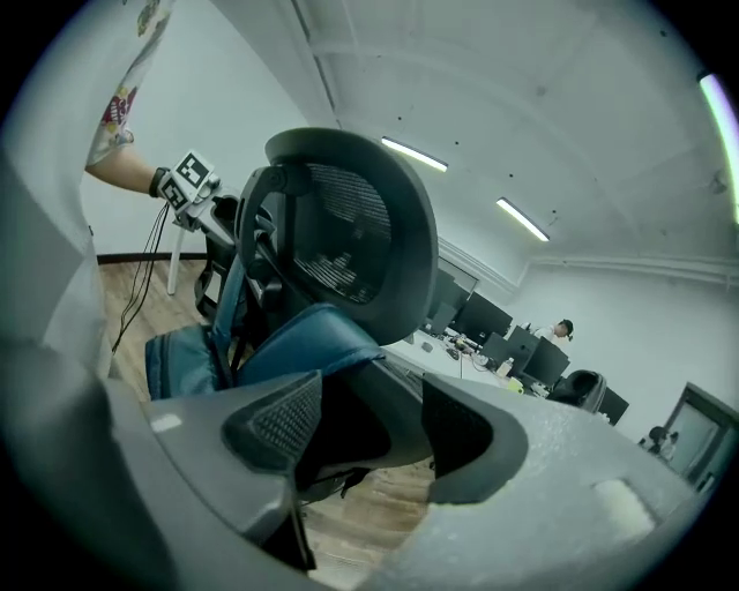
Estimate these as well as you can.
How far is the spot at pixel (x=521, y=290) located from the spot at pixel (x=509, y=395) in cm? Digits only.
441.8
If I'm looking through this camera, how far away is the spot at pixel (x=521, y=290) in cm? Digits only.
310.1
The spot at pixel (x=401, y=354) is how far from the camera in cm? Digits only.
72.2
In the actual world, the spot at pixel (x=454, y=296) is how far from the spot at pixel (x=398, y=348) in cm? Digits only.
83.8
